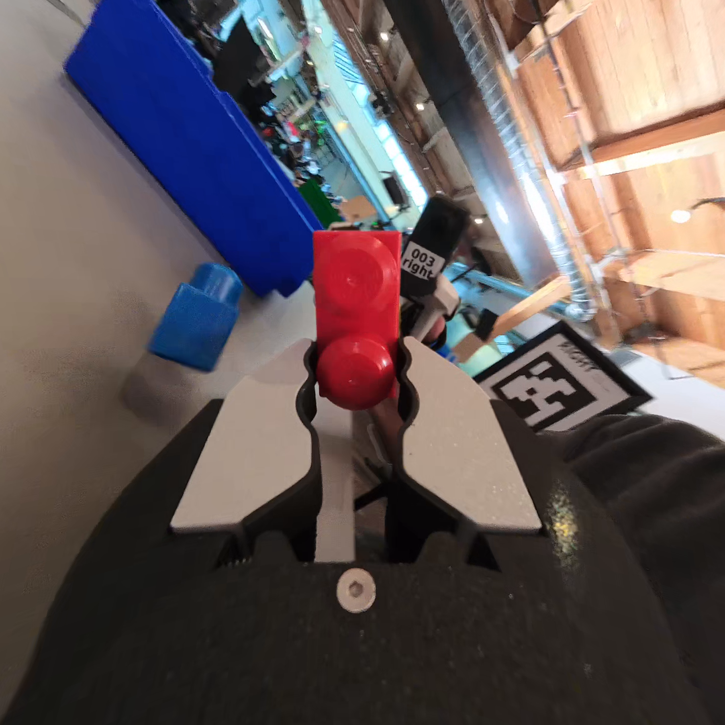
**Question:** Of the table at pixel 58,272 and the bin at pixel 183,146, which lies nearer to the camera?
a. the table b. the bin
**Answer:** a

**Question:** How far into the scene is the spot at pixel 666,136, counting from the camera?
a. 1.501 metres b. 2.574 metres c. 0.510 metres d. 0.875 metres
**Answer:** b

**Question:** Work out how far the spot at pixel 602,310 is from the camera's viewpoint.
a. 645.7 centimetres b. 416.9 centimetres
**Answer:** b

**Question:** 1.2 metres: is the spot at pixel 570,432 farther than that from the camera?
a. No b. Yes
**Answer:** a

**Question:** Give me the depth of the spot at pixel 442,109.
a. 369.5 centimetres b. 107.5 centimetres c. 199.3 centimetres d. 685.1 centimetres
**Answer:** a

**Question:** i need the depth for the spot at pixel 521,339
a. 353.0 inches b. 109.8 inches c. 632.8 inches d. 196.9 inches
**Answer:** d

